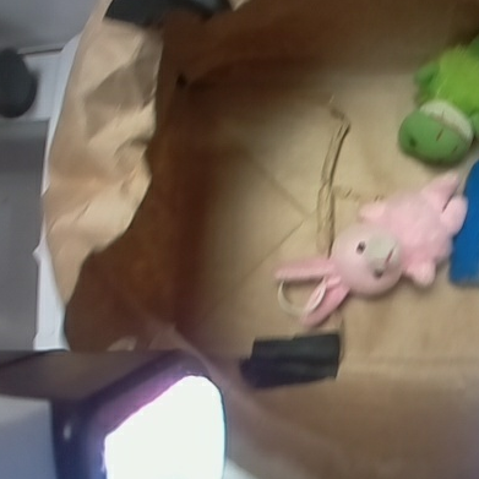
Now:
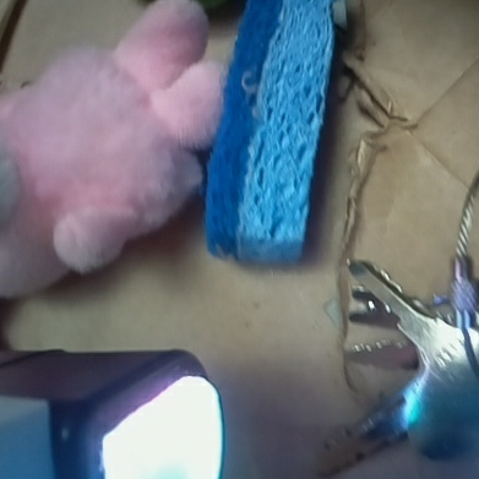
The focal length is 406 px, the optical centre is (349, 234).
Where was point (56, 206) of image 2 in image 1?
[409, 260]
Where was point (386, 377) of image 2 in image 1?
out of view
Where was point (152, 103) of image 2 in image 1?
[440, 217]
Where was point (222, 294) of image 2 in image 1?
[446, 297]
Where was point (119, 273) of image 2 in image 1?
[399, 286]
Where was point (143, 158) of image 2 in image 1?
[442, 241]
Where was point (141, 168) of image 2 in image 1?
[441, 245]
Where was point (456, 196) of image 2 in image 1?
out of view
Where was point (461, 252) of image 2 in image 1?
out of view
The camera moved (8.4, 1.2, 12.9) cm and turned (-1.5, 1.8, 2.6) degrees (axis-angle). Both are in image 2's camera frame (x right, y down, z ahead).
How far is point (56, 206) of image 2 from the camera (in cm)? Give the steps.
In image 1: (409, 260)
Lens distortion: too large to triangulate
Depth ≈ 7.8 cm
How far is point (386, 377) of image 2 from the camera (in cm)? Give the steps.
In image 1: out of view, so can't triangulate
Depth ≈ 10.6 cm
